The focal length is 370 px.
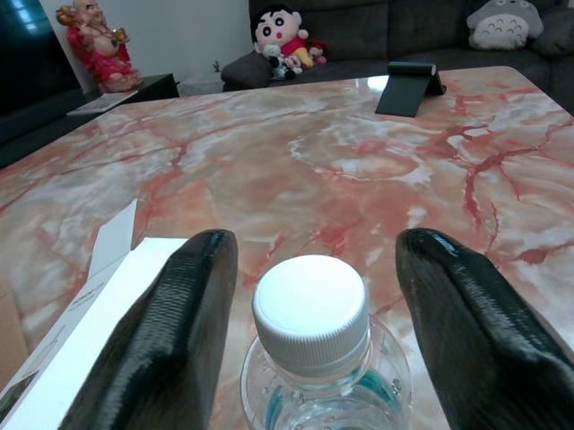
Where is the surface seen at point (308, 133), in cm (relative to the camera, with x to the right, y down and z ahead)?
(2.6, -11.3, 53.3)

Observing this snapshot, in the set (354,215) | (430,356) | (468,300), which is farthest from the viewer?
(354,215)

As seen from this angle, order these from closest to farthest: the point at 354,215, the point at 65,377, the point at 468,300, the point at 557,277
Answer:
the point at 468,300
the point at 65,377
the point at 557,277
the point at 354,215

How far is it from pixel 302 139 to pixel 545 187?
296 millimetres

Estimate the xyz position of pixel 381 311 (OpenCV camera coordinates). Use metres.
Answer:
(0.063, 0.068, 0.249)

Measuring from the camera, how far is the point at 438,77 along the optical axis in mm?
546

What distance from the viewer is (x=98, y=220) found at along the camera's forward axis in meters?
0.42

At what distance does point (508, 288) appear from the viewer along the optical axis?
0.07m

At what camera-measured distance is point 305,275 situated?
9.2 centimetres

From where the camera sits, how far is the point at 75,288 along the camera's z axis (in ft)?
1.06

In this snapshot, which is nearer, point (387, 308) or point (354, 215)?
point (387, 308)

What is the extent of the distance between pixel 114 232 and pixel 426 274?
0.31 m

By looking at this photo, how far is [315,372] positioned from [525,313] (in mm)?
46

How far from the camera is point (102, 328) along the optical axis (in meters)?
0.23

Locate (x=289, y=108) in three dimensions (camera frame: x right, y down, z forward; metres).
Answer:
(-0.001, -0.181, 0.646)

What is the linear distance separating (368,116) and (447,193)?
0.787 ft

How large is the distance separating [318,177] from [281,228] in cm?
9.9

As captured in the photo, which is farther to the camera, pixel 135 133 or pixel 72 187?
pixel 135 133

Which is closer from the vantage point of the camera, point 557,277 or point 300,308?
point 300,308

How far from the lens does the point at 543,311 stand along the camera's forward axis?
0.23m

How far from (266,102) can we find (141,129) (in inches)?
9.59

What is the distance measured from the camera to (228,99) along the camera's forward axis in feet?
2.53

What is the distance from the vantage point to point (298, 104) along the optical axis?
65.7 cm
